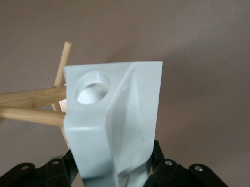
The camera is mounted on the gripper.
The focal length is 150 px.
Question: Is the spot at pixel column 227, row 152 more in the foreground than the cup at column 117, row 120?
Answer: nope

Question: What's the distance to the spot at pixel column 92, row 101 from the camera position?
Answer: about 4.0 inches

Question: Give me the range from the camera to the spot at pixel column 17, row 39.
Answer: about 14.3 inches

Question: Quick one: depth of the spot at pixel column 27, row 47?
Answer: about 14.4 inches

